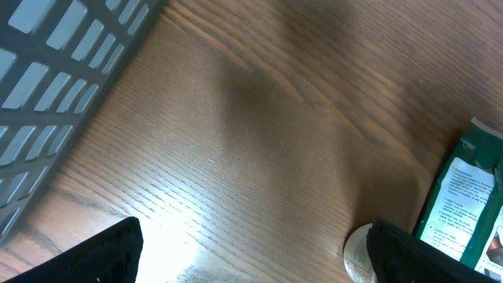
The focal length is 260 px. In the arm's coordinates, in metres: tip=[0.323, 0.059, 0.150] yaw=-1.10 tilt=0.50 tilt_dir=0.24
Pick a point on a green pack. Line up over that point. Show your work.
Green pack: at (460, 225)
Where the gripper would land: (231, 179)
Gap right in the picture ≈ 0.238 m
Gap up in the picture ≈ -0.047 m
Picture right, in the arm's axes = (cos(yaw), sin(yaw)) = (cos(-1.10), sin(-1.10)) = (0.454, -0.891)
Picture up, in the arm's axes = (-sin(yaw), cos(yaw)) = (0.891, 0.454)
Move = gap right * picture right + gap up * picture up = 0.238 * (0.454, -0.891) + (-0.047) * (0.891, 0.454) = (0.066, -0.233) m
New position = tip + move = (0.323, 0.059) + (0.066, -0.233) = (0.389, -0.174) m
Length of the move = sqrt(0.066^2 + (-0.233)^2) = 0.242 m
Already lined up (within 0.02 m)? 0.242 >= 0.02, so no
